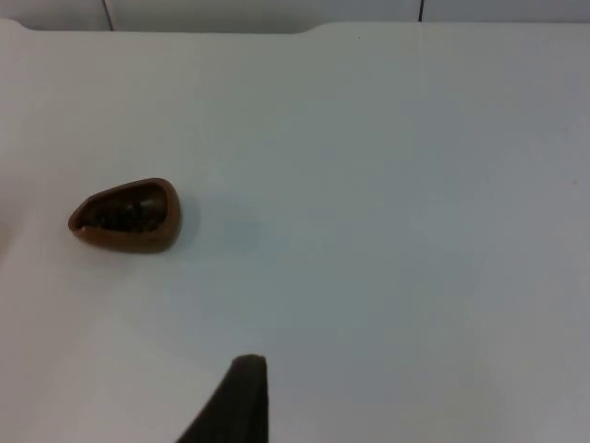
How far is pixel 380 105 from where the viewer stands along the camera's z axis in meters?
0.621

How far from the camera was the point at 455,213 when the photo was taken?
20.21 inches

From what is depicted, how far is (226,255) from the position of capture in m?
0.492

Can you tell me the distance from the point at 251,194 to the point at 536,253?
0.253 meters

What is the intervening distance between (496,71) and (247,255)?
0.367 meters

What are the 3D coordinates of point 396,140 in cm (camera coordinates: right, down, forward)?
(10.2, -8.1, 58.2)

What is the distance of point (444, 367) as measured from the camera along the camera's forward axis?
0.414 m

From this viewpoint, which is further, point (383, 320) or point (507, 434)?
point (383, 320)

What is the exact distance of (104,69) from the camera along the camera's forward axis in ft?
2.247

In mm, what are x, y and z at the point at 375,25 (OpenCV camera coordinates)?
(100, -243, 728)

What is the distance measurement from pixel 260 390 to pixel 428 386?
33.4 centimetres

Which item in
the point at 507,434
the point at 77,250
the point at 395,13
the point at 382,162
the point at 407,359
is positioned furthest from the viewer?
the point at 395,13

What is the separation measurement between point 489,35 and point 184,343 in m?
0.518

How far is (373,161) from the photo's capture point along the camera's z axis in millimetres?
563

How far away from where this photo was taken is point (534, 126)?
0.588 metres

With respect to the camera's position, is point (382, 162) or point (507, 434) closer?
point (507, 434)

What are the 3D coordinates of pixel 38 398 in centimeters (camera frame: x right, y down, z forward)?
(-18.4, 12.7, 41.2)

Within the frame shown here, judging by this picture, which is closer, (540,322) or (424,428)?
(424,428)

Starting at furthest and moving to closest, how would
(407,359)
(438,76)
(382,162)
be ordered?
(438,76), (382,162), (407,359)

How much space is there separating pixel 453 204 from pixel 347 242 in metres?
0.105

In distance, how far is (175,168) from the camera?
567 mm

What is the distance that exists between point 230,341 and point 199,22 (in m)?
0.482

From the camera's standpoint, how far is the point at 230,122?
24.07 inches
